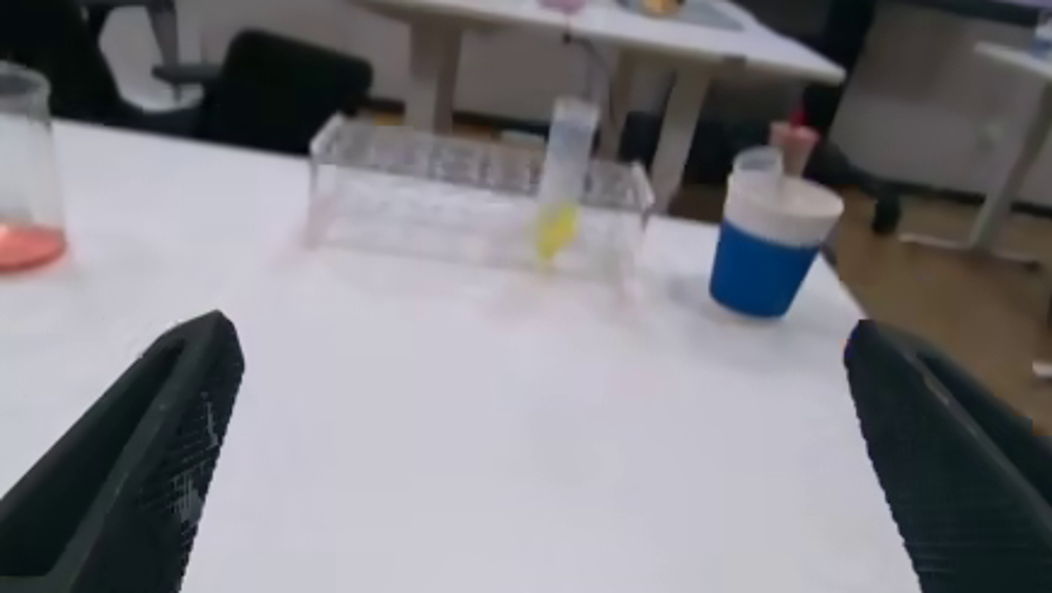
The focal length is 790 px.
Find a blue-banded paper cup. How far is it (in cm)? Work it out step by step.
Position in the image: (784, 209)
Edges: (762, 315), (789, 179)
Size in the image = sqrt((789 - 762)^2 + (315 - 179)^2) = 139 px
Actual size ≈ 9.8 cm
Distance = focal length * actual size / size in the image = 790 * 9.8 / 139 = 55.7 cm
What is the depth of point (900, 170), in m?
3.343
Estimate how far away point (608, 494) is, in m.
0.386
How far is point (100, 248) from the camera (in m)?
0.517
